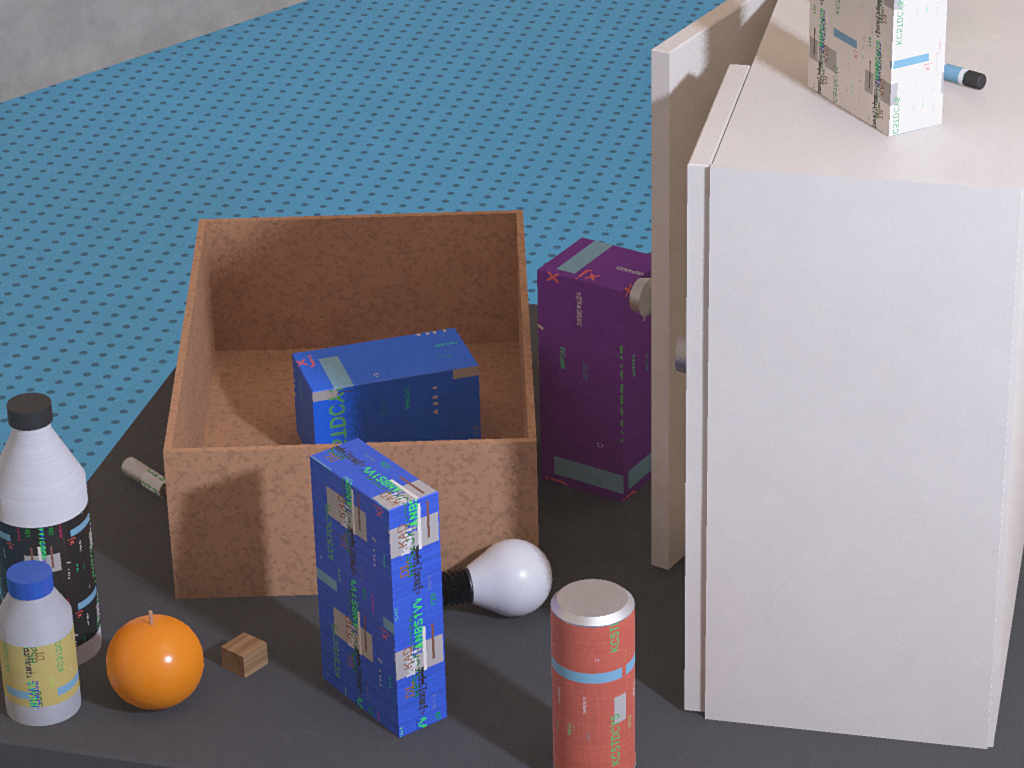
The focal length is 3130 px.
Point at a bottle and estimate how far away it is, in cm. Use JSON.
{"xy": [37, 648], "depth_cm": 207.0}
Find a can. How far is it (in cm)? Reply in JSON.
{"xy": [593, 675], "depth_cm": 197.1}
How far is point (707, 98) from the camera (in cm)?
212.4
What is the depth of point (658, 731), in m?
2.08
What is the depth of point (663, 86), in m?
2.08
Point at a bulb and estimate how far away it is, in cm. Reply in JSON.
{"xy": [501, 579], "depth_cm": 217.4}
